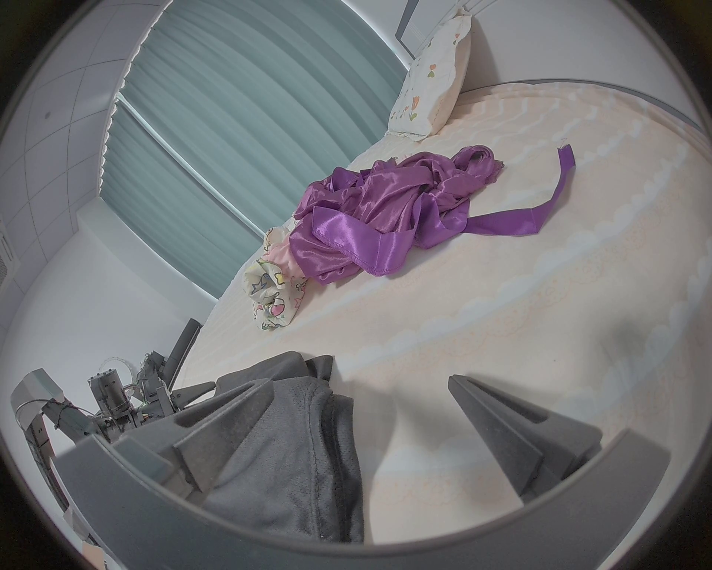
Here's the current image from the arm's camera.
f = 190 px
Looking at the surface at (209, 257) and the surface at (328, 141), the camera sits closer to the surface at (328, 141).
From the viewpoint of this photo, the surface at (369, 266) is 18.4 centimeters away.
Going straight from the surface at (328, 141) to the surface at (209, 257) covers 187.6 centimeters.
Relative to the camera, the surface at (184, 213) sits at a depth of 155.0 centimeters.
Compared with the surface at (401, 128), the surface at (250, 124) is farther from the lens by 45.9 centimeters.
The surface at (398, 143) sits 59.7 centimeters from the camera.
